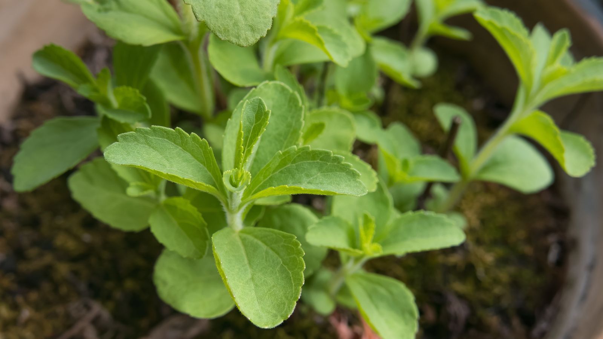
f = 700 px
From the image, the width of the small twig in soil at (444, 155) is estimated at 3 millimeters.
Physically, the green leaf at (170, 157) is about 30 millimeters in length.
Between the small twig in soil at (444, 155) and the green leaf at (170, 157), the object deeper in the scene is the small twig in soil.
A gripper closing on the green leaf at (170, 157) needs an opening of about 14 millimeters.
